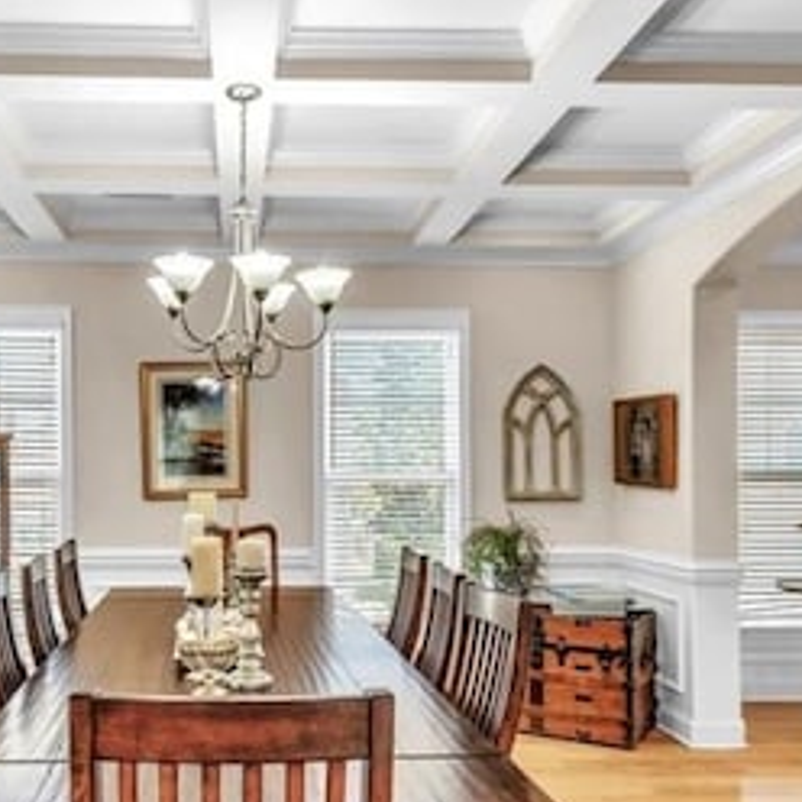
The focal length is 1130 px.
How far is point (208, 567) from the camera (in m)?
2.539
